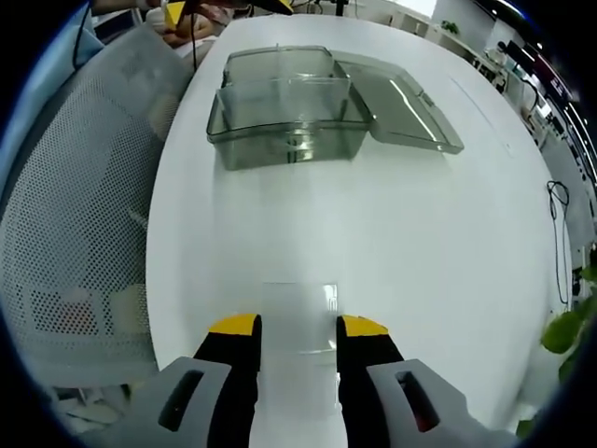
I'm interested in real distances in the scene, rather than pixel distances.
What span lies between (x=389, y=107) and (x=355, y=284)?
16.7 centimetres

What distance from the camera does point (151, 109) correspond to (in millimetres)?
177

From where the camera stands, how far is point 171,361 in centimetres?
10.4

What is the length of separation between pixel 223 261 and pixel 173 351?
0.087m

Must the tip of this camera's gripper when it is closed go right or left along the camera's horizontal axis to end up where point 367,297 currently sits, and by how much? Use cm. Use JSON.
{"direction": "right", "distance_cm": 4.4}

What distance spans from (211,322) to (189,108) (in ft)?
0.784

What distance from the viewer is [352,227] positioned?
0.141 meters

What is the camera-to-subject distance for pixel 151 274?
12.6 cm

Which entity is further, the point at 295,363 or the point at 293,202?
the point at 293,202

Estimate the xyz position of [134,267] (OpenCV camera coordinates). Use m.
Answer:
(-0.150, 0.036, 0.131)

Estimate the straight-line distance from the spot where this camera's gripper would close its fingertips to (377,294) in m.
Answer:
0.053

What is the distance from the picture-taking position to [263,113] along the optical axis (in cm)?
15.6

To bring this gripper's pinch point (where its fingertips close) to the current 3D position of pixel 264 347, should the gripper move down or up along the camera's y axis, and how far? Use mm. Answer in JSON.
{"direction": "down", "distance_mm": 19}

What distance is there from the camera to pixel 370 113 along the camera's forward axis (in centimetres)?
11.9

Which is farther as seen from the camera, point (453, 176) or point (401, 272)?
point (453, 176)

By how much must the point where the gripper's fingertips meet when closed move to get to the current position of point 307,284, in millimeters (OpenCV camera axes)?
(1, -24, 3)

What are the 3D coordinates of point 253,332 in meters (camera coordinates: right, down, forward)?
(-0.022, 0.051, 0.084)

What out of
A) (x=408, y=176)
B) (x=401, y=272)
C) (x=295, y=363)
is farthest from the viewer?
(x=408, y=176)

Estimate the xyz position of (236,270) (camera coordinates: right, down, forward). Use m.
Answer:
(-0.044, 0.029, 0.130)

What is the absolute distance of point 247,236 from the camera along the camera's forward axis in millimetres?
138

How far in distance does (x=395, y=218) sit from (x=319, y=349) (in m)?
0.113

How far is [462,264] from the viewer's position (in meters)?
0.132

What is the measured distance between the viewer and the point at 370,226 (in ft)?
0.465

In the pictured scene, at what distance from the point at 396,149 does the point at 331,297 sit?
0.151 meters

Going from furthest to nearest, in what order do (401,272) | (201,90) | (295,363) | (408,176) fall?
(201,90) > (408,176) > (401,272) > (295,363)
